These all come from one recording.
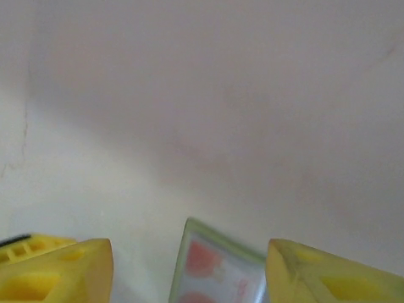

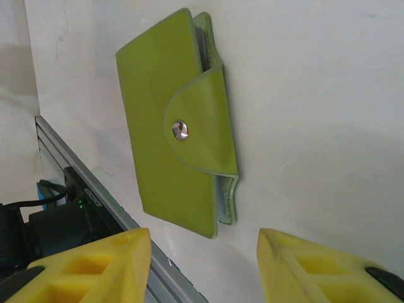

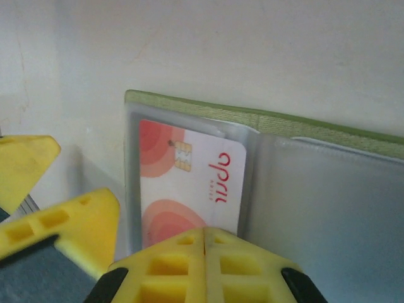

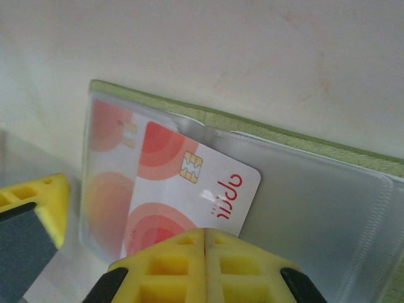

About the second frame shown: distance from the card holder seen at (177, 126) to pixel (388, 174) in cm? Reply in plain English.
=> Approximately 8.4 centimetres.
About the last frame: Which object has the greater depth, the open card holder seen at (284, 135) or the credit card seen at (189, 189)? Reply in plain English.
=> The credit card is the farther one.
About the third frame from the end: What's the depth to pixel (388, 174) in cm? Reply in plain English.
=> About 7.5 centimetres from the camera.
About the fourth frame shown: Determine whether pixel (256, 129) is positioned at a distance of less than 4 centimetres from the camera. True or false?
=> False
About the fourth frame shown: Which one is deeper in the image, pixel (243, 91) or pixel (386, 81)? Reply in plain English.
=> Pixel (243, 91), I'd say.
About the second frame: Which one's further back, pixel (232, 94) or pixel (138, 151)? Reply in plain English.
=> That would be pixel (138, 151).
